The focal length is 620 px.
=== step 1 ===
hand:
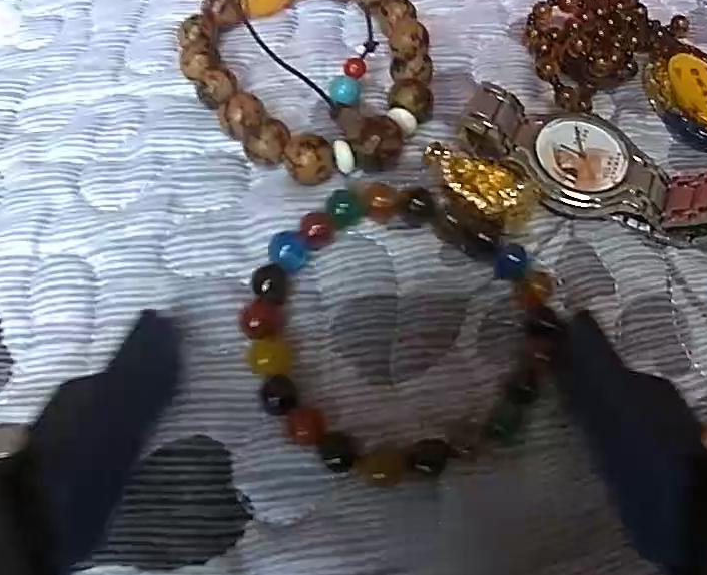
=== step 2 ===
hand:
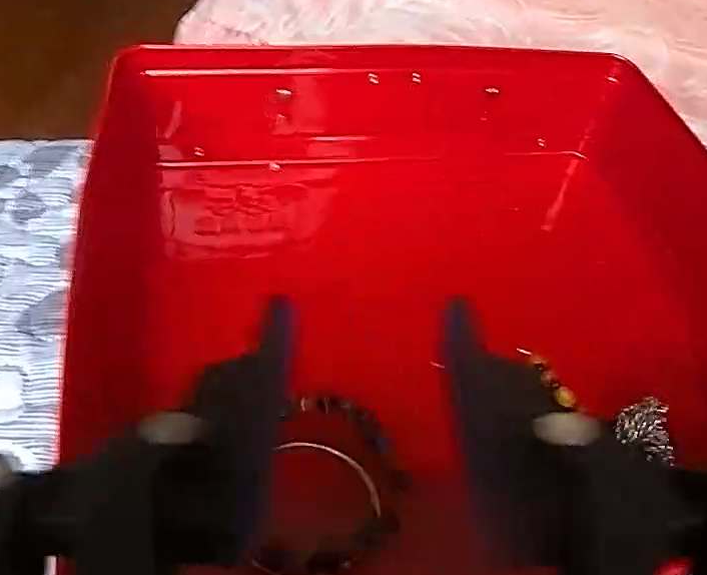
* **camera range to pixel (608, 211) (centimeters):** 30.2
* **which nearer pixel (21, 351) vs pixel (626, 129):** pixel (21, 351)
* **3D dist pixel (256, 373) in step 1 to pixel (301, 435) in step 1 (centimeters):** 1.6
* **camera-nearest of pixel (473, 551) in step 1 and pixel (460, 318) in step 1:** pixel (473, 551) in step 1
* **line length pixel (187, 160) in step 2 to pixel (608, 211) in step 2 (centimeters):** 21.4
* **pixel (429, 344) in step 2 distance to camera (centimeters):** 24.0
